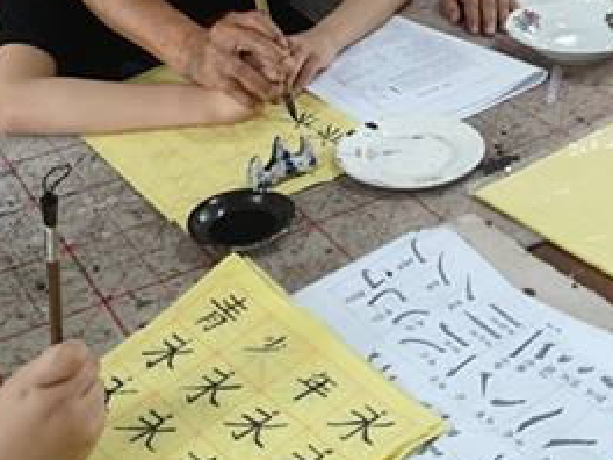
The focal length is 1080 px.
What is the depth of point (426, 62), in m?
1.283
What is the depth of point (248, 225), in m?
0.993
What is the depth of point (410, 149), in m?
1.087
